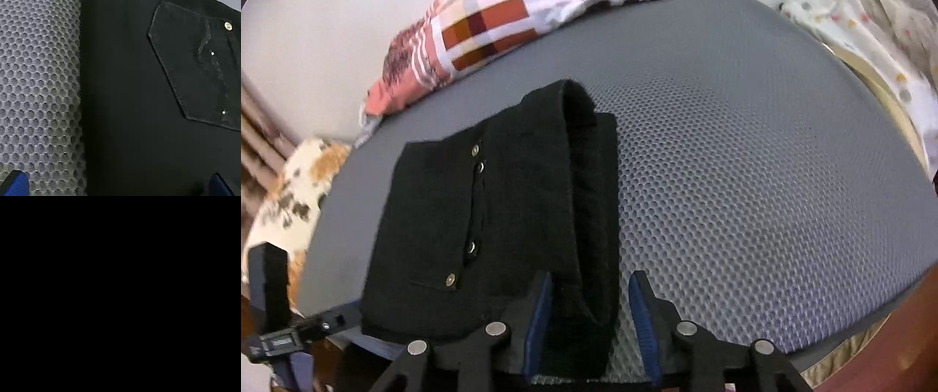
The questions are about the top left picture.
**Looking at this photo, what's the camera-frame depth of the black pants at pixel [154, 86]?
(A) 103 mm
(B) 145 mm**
B

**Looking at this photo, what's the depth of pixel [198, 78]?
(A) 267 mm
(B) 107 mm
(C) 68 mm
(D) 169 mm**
D

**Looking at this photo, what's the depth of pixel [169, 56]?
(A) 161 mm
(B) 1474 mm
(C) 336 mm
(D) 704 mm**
A

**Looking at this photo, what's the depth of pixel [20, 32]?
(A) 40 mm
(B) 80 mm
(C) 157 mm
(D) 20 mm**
C

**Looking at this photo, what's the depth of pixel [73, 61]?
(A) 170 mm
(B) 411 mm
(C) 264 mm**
A

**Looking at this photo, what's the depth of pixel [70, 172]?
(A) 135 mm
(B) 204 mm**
A

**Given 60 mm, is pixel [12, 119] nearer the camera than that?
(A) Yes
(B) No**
B

